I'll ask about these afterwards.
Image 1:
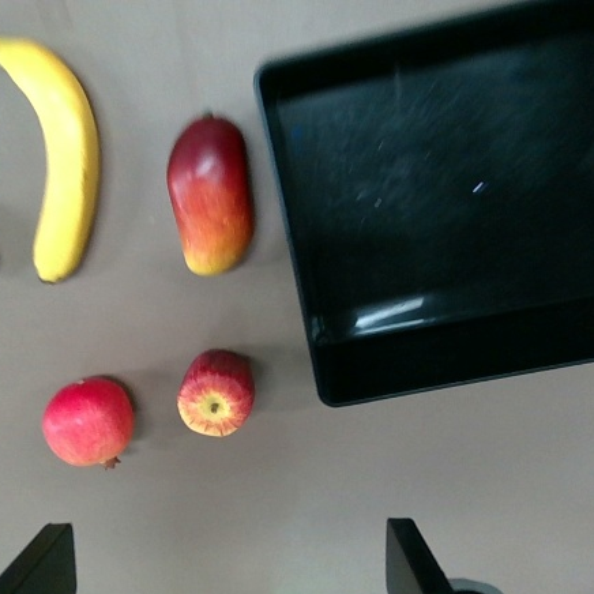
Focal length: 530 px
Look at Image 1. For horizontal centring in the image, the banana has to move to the right.
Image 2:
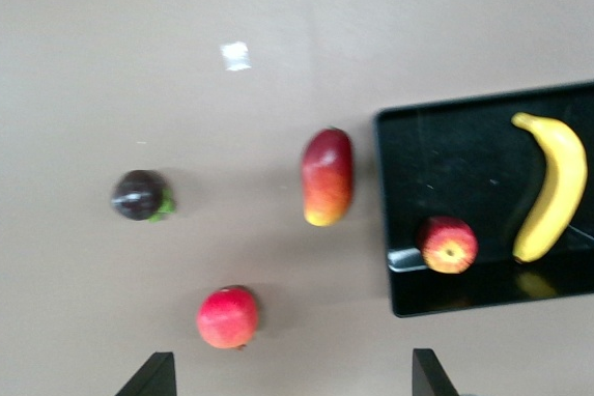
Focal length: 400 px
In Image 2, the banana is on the right.
